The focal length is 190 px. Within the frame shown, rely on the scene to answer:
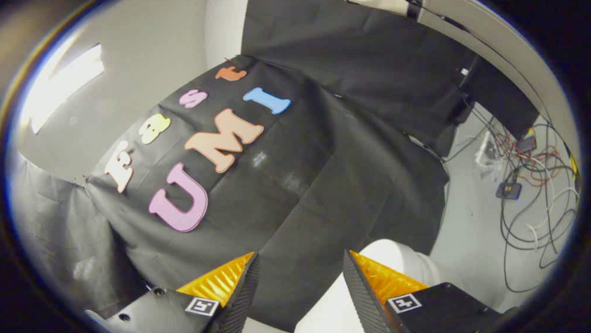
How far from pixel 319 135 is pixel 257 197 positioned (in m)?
0.464

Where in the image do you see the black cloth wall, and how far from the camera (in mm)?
(288, 154), 880 mm

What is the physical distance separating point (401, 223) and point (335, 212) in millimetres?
302

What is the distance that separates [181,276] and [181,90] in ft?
4.352

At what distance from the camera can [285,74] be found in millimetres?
1249

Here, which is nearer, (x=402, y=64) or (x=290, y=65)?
(x=402, y=64)

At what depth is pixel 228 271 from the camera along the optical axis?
0.323ft

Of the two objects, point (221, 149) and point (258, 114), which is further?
point (258, 114)

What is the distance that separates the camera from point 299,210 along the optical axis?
0.739m

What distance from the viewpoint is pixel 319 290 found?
1.819 feet

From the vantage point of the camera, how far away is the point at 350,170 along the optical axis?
85.3 cm

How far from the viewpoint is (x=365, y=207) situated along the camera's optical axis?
2.462ft

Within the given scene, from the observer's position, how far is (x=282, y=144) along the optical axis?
906 millimetres

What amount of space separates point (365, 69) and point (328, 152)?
642 mm

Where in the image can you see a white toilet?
(329, 324)

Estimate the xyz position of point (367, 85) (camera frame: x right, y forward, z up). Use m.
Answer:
(0.430, 1.028, 0.574)

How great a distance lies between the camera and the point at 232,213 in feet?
2.382

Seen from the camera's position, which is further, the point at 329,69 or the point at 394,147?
the point at 329,69

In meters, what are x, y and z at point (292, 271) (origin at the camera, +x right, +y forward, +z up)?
(-0.014, 0.596, -0.431)
